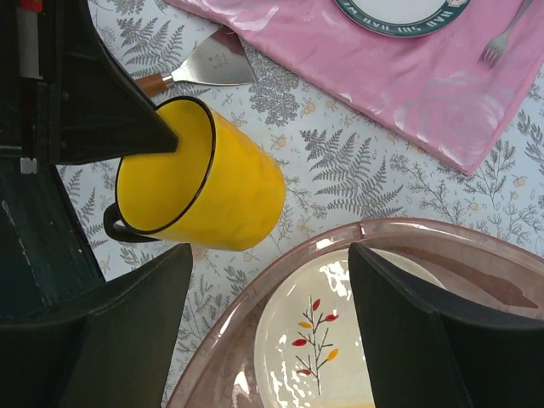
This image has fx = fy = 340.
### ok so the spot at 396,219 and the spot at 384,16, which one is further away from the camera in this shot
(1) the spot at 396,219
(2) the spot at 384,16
2

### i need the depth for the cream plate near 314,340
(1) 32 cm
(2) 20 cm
1

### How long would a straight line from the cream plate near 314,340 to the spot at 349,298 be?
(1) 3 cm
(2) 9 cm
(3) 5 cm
3

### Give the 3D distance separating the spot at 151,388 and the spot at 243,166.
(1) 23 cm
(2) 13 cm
2

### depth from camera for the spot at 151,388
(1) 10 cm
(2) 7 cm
1

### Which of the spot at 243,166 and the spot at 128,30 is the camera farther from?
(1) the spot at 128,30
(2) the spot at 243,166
1

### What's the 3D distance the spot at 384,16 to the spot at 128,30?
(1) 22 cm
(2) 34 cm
2

